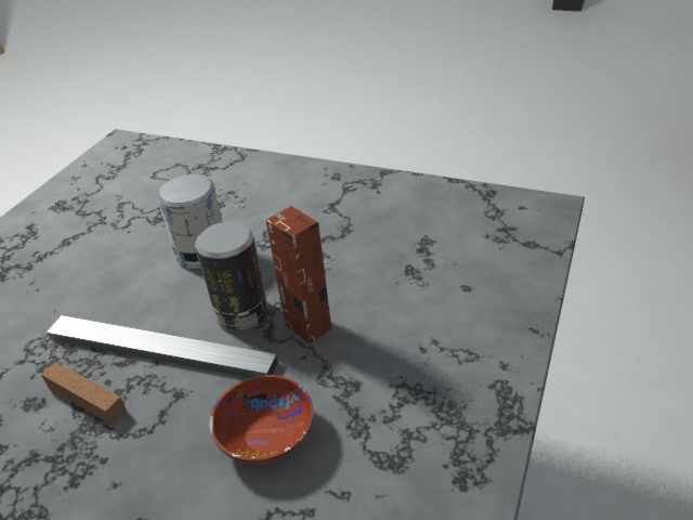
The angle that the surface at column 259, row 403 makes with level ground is 35°.
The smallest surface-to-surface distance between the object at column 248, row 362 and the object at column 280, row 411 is 2 cm.
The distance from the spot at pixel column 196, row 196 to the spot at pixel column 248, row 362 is 23 cm.
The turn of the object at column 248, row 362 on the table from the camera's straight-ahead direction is 70°.
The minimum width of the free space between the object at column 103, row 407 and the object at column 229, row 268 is 15 cm.
